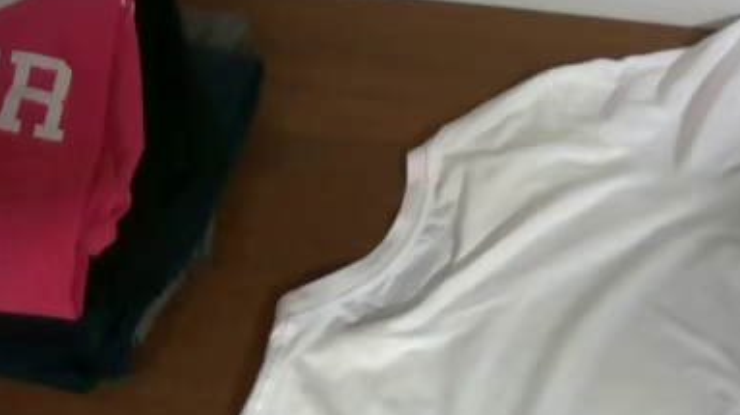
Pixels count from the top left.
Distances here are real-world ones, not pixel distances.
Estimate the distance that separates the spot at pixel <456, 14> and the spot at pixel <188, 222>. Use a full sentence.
The spot at pixel <456, 14> and the spot at pixel <188, 222> are 29.7 cm apart.
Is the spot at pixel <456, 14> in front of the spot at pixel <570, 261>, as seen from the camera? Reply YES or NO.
NO
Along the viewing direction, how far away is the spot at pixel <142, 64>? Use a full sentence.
The camera's distance to the spot at pixel <142, 64> comes out to 43.0 cm.
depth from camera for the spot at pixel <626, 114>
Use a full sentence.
The camera is separated from the spot at pixel <626, 114> by 50.5 cm.
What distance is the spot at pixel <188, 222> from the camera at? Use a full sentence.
The camera sees the spot at pixel <188, 222> at a depth of 43.2 cm.
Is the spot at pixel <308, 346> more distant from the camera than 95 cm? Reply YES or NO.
NO
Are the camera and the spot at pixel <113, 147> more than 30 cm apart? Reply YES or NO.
YES
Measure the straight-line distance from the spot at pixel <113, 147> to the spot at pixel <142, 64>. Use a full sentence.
A string stretched from the spot at pixel <113, 147> to the spot at pixel <142, 64> would measure 6.3 cm.
